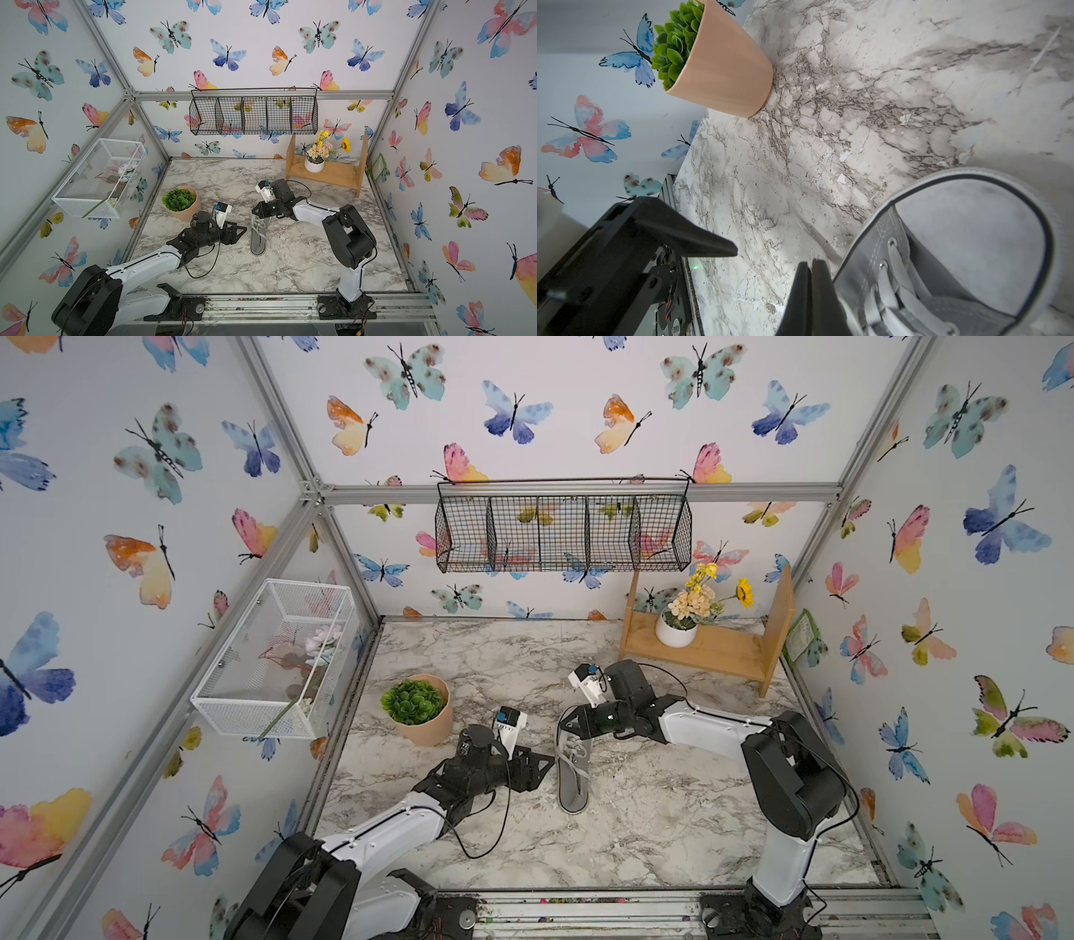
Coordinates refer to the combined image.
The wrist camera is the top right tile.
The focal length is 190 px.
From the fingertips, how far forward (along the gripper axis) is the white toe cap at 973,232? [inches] 0.4 inches
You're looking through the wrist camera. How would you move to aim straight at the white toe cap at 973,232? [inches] right by 3.4 inches, then up by 0.6 inches
